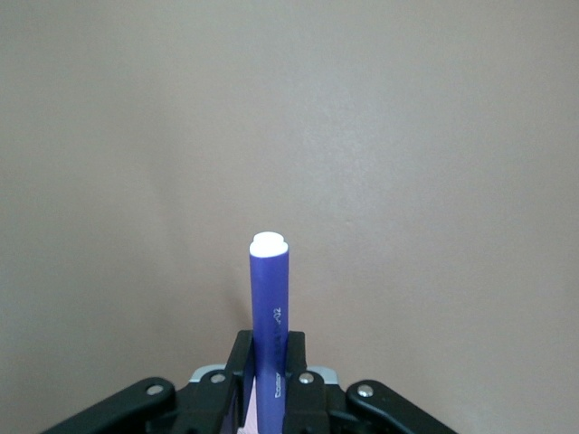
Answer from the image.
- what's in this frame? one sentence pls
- A black gripper is holding an upright blue-purple marker with a white end in front of a plain greyish-beige surface.
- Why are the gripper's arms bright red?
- They aren't red, the gripper's arms are black.
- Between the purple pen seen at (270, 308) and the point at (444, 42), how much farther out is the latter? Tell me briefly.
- 0.212 m, approximately.
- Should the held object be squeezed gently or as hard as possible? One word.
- Gently
